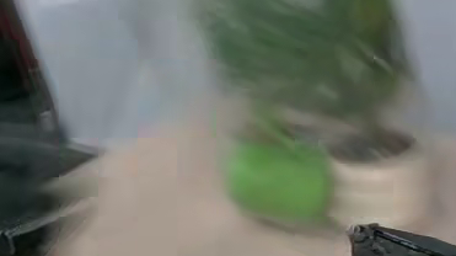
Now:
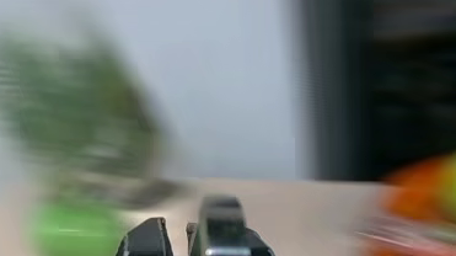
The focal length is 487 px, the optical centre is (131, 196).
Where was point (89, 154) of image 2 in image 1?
[307, 90]
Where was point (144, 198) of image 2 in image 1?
[366, 150]
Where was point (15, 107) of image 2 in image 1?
[222, 26]
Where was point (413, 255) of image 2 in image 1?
out of view
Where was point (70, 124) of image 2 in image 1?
[290, 52]
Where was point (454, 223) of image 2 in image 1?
out of view
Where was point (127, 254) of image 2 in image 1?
on the gripper
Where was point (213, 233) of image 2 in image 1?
on the gripper
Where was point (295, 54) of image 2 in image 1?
out of view
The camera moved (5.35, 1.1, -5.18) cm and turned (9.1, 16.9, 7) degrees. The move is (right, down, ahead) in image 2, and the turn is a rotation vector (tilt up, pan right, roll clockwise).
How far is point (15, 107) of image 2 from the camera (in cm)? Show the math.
Same point in image 1: (222, 26)
Lens distortion: small
Without the rotation = (222, 26) rotated by (-9.1, -16.9, -7) degrees = (61, 109)
Disparity in x = 61 − 15 = 46 px
Pixels from centre = 61 − 131 = -70 px
Depth = (focal length × move right − pixels from centre × move ahead) / disparity = (487 × 5.35 − (-70) × (-5.18)) / 46 = (2605.45 − 362.6) / 46 = 2242.85 / 46 = 48.8 cm
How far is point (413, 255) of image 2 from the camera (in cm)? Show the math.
Same point in image 1: out of view, so can't triangulate
Estimated depth ≈ 34.1 cm
